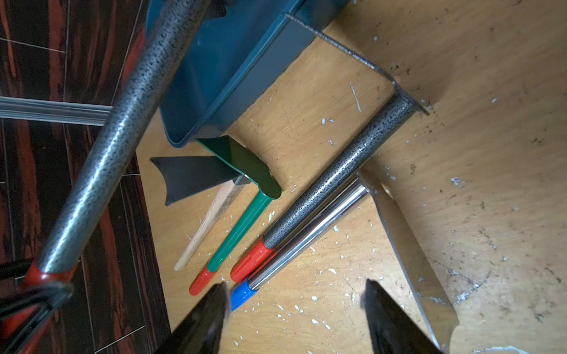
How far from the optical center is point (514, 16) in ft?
0.438

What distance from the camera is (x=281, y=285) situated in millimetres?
307

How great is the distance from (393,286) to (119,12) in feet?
2.318

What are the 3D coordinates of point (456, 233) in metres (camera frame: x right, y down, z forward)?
(0.139, 0.042, 0.164)

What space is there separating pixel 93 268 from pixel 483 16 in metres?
0.922

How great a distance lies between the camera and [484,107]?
147 mm

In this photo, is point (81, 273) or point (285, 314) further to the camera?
point (81, 273)

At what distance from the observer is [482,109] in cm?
14.8

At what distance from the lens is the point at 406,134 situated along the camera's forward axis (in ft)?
0.599

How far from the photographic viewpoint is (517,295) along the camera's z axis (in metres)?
0.144

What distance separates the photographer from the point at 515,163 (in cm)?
13.9

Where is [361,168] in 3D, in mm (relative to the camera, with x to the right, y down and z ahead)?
(79, -8, 209)

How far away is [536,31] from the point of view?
0.128 meters

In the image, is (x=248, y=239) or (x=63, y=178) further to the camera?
(x=63, y=178)

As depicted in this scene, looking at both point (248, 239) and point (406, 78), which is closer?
point (406, 78)

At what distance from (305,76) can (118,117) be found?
188mm

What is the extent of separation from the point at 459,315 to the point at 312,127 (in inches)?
8.30

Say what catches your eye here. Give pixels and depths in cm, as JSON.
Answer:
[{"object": "green-shafted hoe", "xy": [242, 229], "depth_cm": 32.8}, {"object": "chrome hoe", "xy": [310, 235], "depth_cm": 23.2}]
